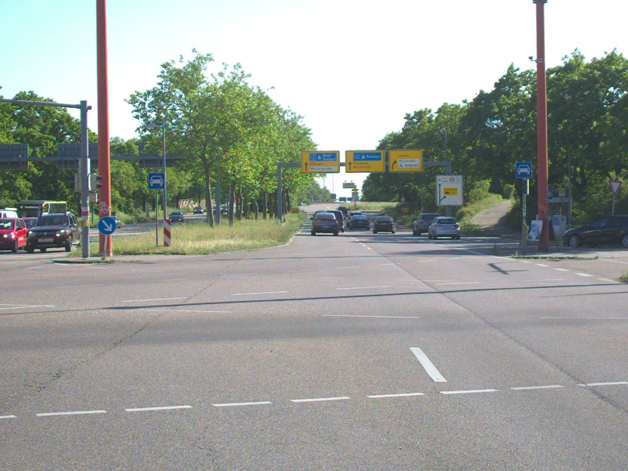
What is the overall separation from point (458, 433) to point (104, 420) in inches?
107

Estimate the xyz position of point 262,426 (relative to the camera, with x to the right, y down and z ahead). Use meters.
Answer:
(-0.38, 1.40, 10.03)

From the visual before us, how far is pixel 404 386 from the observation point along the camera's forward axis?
40.6 feet

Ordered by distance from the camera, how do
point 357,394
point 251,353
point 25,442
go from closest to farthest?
point 25,442 → point 357,394 → point 251,353

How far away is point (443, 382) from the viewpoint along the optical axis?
1259 cm

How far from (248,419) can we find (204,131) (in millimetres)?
70005

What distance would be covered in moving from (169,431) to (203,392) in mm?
1999

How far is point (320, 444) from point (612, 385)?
4206 mm

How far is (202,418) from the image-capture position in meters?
10.5

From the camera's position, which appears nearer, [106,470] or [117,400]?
[106,470]

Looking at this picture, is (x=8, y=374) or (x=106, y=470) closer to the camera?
(x=106, y=470)

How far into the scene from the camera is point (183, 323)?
18.8 metres

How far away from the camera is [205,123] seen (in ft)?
258

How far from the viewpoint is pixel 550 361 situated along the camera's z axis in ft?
47.2

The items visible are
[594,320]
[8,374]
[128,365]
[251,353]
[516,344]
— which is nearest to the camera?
[8,374]

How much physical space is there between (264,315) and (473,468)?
12.0 m

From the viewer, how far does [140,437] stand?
9.65m

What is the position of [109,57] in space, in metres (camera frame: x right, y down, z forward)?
(-7.21, -6.25, 47.80)

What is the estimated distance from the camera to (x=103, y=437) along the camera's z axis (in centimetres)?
965

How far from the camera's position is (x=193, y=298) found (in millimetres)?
24341

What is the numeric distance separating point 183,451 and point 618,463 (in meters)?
2.82

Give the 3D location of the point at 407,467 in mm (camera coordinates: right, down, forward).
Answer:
(580, 1428, 8425)

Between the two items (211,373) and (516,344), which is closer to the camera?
(211,373)
